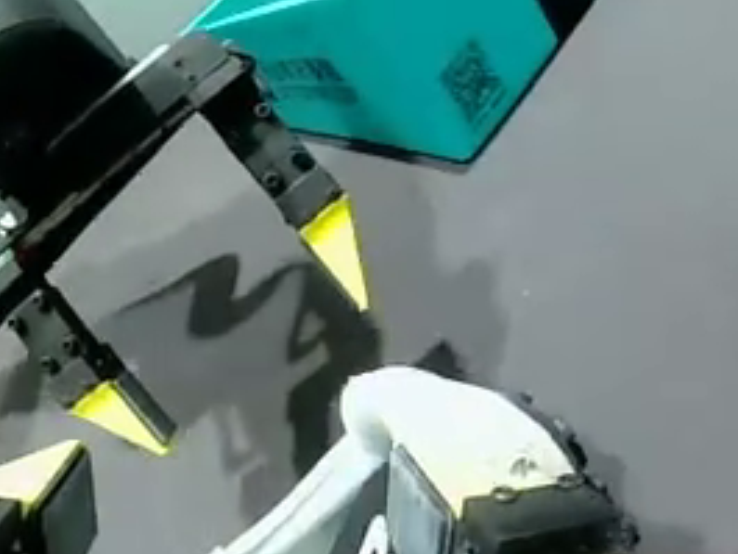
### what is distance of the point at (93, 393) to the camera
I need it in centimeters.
19.5

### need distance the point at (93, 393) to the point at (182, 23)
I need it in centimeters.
255.2

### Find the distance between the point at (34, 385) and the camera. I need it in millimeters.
573

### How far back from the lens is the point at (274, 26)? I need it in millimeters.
401

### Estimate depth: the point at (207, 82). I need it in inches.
7.0

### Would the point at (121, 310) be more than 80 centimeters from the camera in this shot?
no

